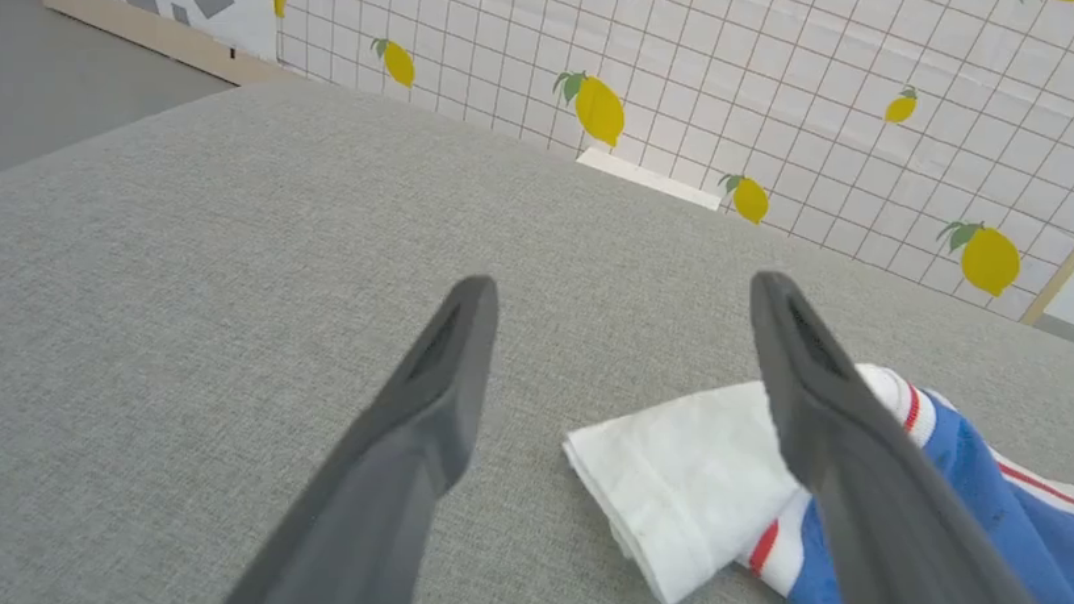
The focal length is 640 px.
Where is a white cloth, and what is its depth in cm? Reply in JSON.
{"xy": [681, 467], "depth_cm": 20.5}
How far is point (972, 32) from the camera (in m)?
0.762
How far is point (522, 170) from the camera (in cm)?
41.8
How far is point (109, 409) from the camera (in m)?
0.208
